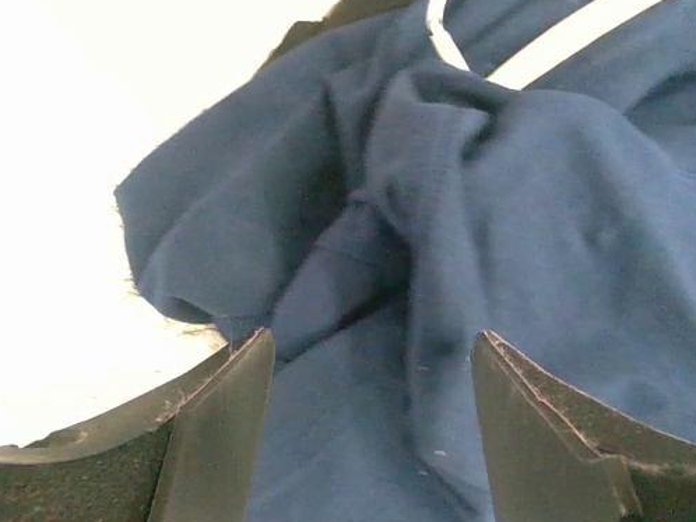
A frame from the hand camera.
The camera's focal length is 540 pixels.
1. How much farther from the camera is the point at (32, 394) than the point at (323, 210), in cm? Don't use digits.
Eight centimetres
2. Nearer to camera: the point at (470, 172), or the point at (509, 359)?
The point at (509, 359)
3. Give the 3D distance separating the point at (682, 309) and the point at (509, 359). Report lengths in cm. Don't use digits.
Ten centimetres
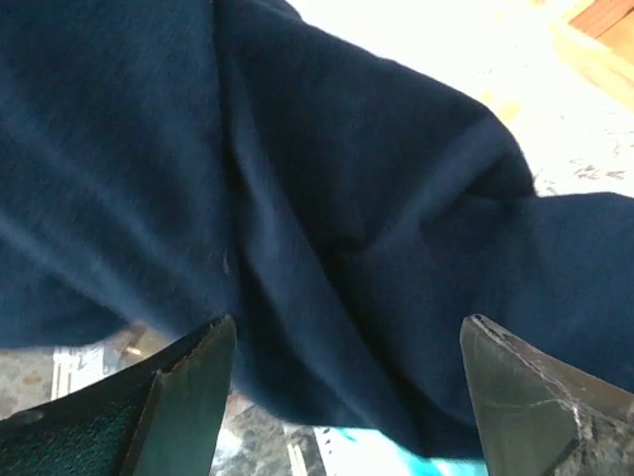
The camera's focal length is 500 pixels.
4. Nearer to camera: the point at (584, 77), or the point at (103, 394)?
The point at (103, 394)
5. Give the 3D distance separating the point at (532, 152) and the point at (584, 77). Report lengths in cm. Don't use digits.
Ten centimetres
